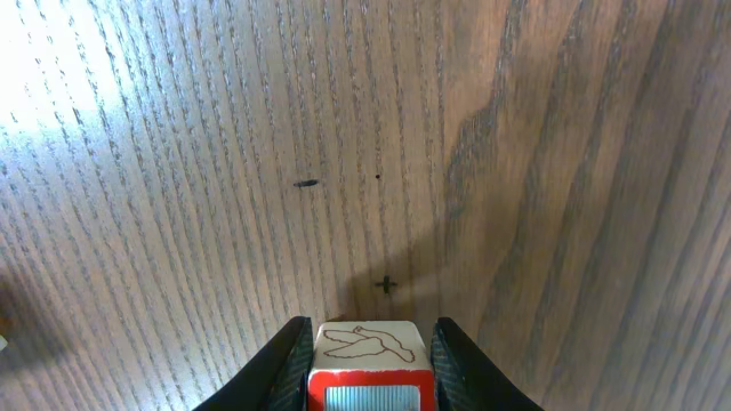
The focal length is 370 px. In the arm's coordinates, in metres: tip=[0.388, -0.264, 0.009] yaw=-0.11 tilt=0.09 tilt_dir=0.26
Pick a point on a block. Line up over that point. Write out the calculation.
Block: pixel (366, 371)
Spot straight below the gripper: (364, 337)
Gap right in the picture ≈ 0.000 m
Gap up in the picture ≈ 0.001 m
Picture right, in the arm's axes = (cos(yaw), sin(yaw)) = (cos(-0.11), sin(-0.11)) = (0.994, -0.110)
Picture up, in the arm's axes = (-sin(yaw), cos(yaw)) = (0.110, 0.994)
Move = gap right × picture right + gap up × picture up = 0.000 × (0.994, -0.110) + 0.001 × (0.110, 0.994) = (0.000, 0.001) m
Target = tip + move = (0.388, -0.264) + (0.000, 0.001) = (0.388, -0.263) m
Length of the move = √(0.000² + 0.001²) = 0.001 m
Lined up already (within 0.02 m)? 0.001 < 0.02, so yes
